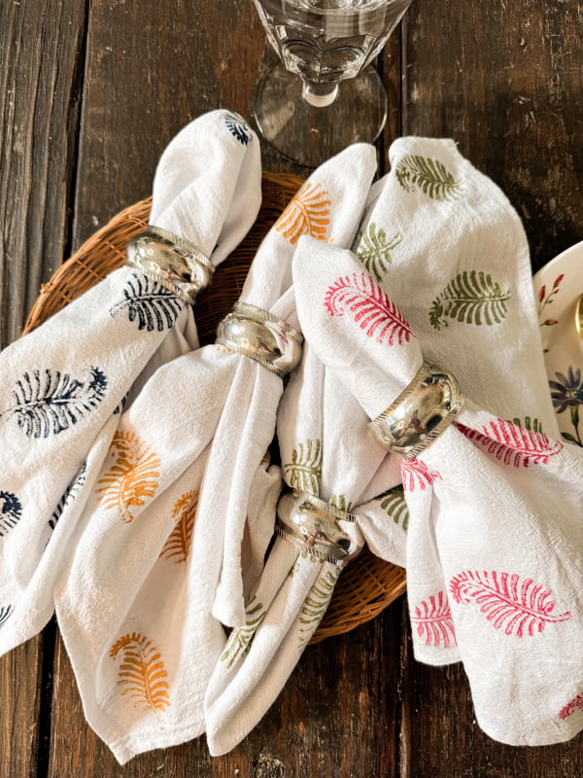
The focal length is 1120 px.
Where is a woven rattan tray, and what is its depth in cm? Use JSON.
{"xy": [211, 305], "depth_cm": 62.3}
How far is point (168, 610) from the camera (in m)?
0.573
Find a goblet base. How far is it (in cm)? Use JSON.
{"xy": [318, 122], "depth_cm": 66.0}
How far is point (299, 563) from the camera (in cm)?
55.6
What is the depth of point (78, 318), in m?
0.572
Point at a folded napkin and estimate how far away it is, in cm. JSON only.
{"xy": [187, 499], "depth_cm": 56.4}
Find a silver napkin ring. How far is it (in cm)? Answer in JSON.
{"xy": [419, 412], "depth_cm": 52.4}
